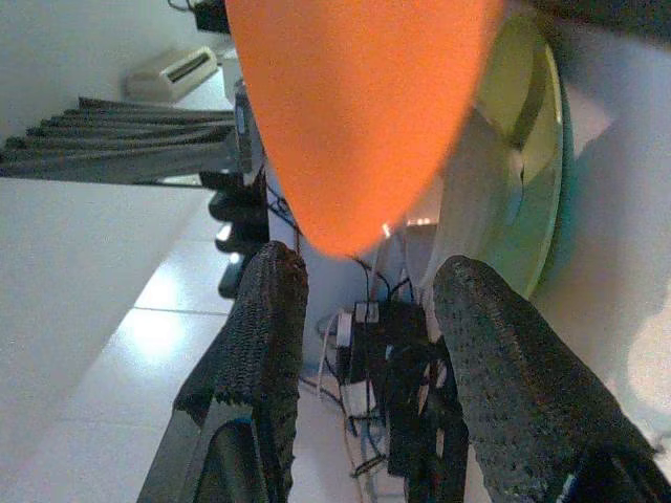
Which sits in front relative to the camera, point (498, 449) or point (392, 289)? point (498, 449)
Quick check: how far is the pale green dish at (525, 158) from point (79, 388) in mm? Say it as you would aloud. eight hundred forty-seven millimetres
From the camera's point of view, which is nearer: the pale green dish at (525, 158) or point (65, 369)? the pale green dish at (525, 158)
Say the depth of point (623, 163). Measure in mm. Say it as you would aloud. one hundred eighty-eight millimetres
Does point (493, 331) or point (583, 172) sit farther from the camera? point (583, 172)
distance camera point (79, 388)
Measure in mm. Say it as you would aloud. seven hundred eighty-one millimetres
